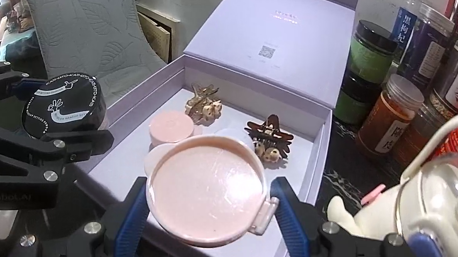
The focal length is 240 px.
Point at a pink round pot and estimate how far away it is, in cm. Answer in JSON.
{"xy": [172, 127], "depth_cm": 25.8}
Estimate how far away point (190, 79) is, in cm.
35.7
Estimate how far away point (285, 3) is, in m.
0.353
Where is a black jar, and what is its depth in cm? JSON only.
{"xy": [64, 104], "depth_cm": 14.2}
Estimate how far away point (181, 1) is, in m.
0.774
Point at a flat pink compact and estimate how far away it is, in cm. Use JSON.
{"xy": [209, 191], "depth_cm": 10.8}
